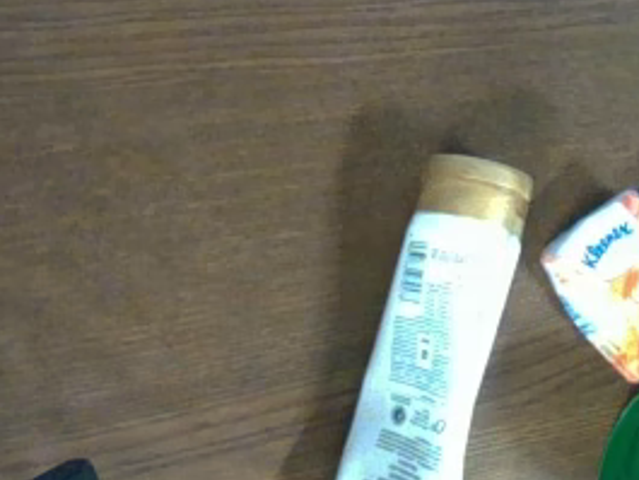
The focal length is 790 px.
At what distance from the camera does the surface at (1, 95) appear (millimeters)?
361mm
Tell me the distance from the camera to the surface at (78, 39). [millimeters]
364mm
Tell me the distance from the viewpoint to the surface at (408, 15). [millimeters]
367mm
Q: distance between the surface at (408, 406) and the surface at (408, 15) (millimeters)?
180mm
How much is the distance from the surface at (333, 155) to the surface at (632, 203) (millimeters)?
138mm
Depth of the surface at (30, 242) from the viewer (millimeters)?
357mm
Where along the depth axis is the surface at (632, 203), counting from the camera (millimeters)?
335mm
